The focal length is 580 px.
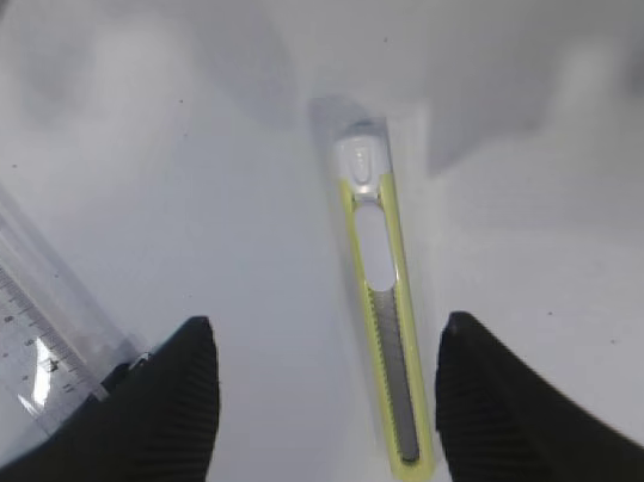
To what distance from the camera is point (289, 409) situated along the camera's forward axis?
21.0 centimetres

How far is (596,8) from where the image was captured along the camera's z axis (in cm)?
14.6

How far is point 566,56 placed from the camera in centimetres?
15.1

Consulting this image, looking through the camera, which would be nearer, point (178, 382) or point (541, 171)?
point (178, 382)

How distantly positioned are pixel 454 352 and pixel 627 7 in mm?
104

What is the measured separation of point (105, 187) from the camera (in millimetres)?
181

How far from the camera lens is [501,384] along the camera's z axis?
8.9cm

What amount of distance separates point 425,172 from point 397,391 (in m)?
0.073

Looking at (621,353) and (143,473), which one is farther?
(621,353)

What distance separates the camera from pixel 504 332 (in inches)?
7.38

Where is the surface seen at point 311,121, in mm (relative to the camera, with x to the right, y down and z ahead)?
(-3, -34, 166)

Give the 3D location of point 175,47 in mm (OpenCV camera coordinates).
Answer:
(-41, -54, 161)

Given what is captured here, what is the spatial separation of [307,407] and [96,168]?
0.106m

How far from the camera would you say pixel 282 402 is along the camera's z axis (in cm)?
20.9

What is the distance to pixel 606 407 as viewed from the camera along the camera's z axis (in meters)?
0.195

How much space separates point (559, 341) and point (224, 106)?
0.126 m

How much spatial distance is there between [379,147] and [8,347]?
13.8 centimetres

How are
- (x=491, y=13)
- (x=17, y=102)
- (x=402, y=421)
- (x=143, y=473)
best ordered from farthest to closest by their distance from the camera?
(x=402, y=421), (x=17, y=102), (x=491, y=13), (x=143, y=473)

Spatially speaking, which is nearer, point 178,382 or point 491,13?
point 178,382

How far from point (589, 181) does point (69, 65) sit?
0.151 metres

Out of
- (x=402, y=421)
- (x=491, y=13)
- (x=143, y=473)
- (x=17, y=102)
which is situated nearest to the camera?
(x=143, y=473)

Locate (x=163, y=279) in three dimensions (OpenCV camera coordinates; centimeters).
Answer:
(-5.2, 1.3, 19.3)

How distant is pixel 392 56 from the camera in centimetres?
15.6
